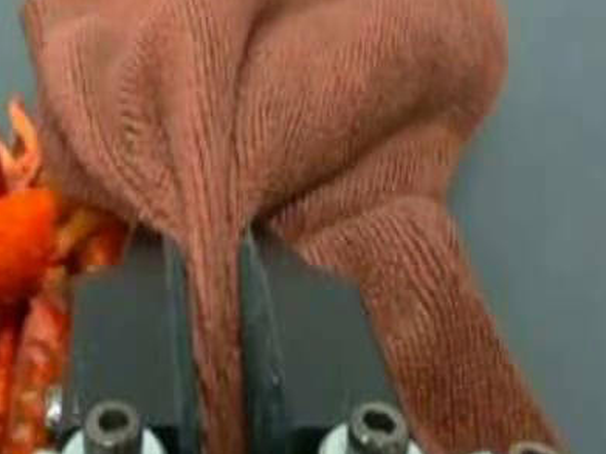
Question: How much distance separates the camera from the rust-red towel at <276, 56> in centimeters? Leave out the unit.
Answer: 14.6

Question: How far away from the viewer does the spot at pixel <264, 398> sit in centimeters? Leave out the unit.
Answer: 9.5

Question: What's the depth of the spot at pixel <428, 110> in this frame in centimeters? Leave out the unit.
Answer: 16.9

